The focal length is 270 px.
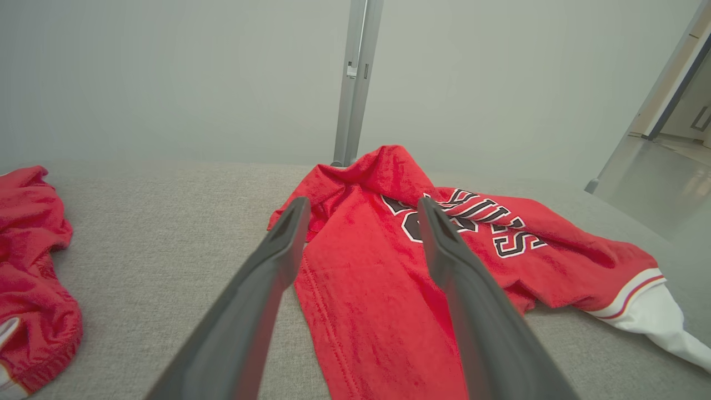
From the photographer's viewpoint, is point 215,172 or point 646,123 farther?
point 646,123

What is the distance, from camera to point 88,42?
0.526 metres

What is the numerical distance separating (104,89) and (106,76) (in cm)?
3.1

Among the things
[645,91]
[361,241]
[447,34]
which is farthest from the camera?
[645,91]

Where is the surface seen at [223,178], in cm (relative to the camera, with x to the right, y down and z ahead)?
(-18.2, -2.0, 37.5)

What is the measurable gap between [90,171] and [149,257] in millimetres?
220

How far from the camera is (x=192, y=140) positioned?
0.672 metres

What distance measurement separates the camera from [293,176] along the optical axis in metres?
0.407

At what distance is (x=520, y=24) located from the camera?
68.7 centimetres

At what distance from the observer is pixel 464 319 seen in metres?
0.069

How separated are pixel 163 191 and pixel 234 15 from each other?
0.438m

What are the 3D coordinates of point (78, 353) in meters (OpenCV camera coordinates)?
(-0.182, 0.106, 0.166)

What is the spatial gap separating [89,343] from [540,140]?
110.3cm

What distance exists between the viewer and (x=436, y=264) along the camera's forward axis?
85mm

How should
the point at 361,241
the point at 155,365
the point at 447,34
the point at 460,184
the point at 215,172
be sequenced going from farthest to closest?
1. the point at 447,34
2. the point at 460,184
3. the point at 215,172
4. the point at 361,241
5. the point at 155,365

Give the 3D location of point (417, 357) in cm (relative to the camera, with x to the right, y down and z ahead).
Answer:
(4.0, 10.7, 17.5)

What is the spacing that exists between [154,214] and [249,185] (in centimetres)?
11.0

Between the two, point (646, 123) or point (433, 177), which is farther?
point (646, 123)

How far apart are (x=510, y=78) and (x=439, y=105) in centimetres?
21.9

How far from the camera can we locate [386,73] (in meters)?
0.692

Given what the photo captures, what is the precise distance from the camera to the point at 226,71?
24.00 inches

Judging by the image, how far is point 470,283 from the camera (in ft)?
0.233

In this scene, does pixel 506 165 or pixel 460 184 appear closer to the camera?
pixel 460 184
